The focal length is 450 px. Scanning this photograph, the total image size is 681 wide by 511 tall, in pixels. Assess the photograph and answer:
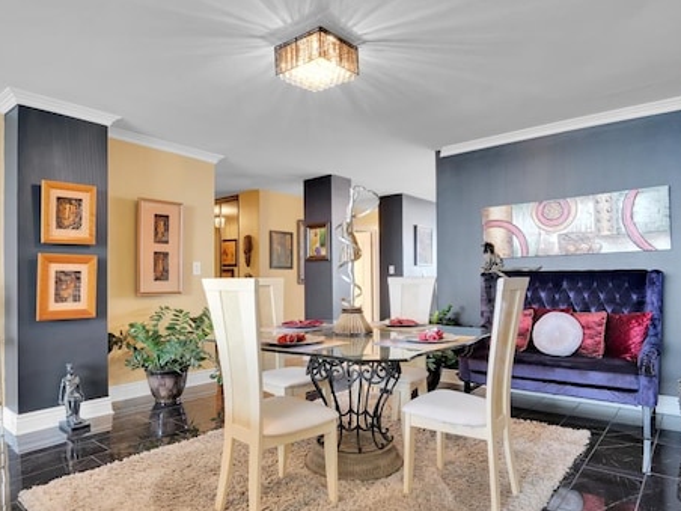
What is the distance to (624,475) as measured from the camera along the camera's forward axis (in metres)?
2.43

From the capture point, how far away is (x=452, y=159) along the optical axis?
4749 mm

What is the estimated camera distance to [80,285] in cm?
336

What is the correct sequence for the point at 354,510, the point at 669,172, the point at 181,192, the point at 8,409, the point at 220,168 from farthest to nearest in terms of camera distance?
the point at 220,168, the point at 181,192, the point at 669,172, the point at 8,409, the point at 354,510

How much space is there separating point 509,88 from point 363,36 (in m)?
1.32

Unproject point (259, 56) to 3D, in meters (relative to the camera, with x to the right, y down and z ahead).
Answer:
(-0.48, -1.17, 2.72)

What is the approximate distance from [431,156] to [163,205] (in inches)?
114

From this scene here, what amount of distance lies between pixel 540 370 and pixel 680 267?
4.82 ft

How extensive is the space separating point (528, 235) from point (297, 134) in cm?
232

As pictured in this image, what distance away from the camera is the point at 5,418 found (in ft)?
10.3

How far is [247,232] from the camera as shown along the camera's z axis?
6.60 metres

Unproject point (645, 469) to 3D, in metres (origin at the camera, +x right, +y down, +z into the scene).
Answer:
(1.68, 1.18, 2.50)

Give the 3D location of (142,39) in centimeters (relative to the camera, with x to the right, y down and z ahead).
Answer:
(-110, -118, 249)

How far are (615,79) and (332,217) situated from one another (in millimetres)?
3442

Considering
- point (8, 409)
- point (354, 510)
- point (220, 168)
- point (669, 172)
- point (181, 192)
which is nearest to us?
point (354, 510)

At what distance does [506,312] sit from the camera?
206cm

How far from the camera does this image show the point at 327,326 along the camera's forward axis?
3006mm

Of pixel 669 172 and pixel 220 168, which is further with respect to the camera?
pixel 220 168

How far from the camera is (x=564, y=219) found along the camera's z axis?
13.4 feet

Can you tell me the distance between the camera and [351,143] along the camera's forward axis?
14.9 feet

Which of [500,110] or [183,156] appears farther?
[183,156]

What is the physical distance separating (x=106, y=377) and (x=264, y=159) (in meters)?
2.76

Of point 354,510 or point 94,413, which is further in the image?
point 94,413
